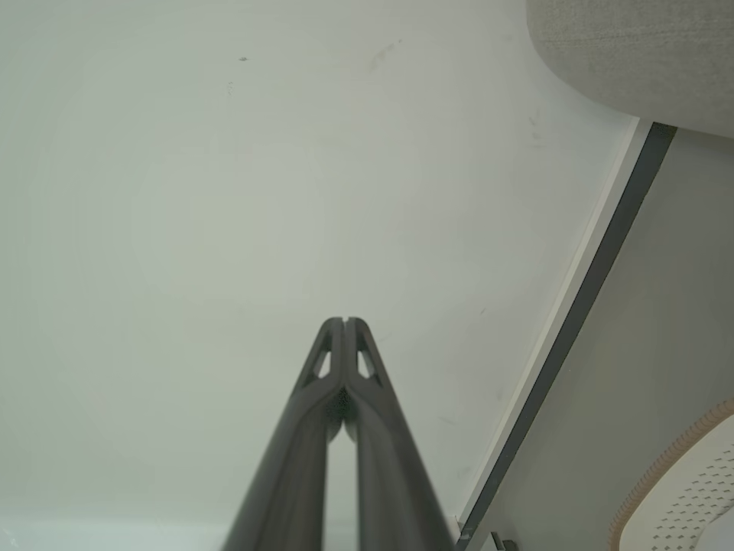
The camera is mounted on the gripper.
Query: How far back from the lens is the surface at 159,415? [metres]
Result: 0.696 metres.
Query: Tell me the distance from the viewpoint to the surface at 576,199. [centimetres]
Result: 58.8 centimetres.
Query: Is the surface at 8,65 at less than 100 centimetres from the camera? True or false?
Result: True.
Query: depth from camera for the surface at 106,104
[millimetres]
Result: 453 millimetres.
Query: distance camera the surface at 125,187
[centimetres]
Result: 50.1 centimetres.
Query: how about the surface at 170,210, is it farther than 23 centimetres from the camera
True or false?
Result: True.
